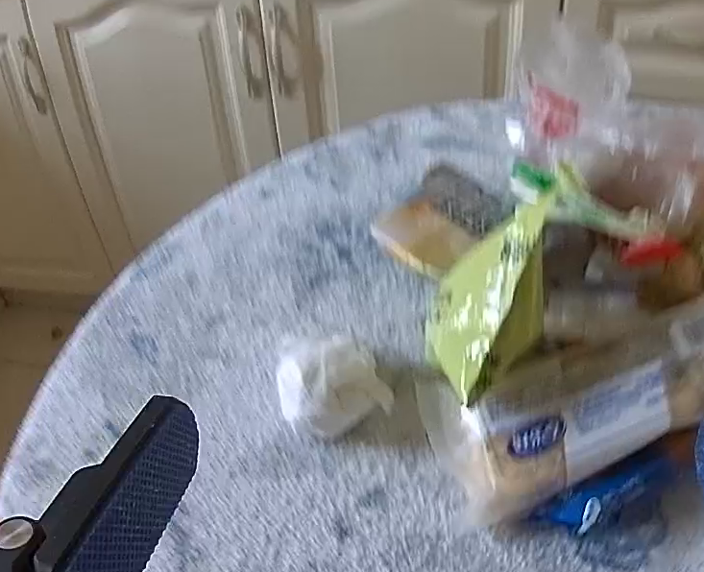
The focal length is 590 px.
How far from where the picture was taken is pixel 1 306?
1304 millimetres

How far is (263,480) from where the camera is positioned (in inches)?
8.34

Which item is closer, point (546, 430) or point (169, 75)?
point (546, 430)

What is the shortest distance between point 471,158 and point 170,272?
186 millimetres

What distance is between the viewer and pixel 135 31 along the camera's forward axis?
2.566 ft

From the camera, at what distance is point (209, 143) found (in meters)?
0.906

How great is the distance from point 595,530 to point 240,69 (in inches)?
30.55

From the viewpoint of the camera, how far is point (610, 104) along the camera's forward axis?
0.275m

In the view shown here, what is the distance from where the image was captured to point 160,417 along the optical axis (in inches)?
4.15

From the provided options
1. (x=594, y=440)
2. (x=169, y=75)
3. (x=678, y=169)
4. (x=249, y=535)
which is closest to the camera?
(x=594, y=440)

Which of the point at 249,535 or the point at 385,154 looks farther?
the point at 385,154

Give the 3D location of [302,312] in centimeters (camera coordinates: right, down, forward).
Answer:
(-2.3, 1.2, 27.2)

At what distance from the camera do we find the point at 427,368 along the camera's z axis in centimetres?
24.2

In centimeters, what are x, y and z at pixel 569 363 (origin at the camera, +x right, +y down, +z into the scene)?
(7.2, 2.7, 19.1)

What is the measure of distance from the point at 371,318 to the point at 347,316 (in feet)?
0.036

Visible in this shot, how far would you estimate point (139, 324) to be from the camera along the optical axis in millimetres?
276

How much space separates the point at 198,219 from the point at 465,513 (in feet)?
0.718

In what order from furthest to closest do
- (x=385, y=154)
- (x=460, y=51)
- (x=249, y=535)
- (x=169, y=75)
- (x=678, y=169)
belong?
(x=169, y=75), (x=460, y=51), (x=385, y=154), (x=678, y=169), (x=249, y=535)

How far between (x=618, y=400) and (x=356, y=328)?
4.76 inches

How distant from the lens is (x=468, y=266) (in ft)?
0.653

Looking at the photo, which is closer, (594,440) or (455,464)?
(594,440)

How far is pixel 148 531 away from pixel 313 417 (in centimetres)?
11.2

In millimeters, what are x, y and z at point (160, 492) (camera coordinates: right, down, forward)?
(-36, 38, 101)
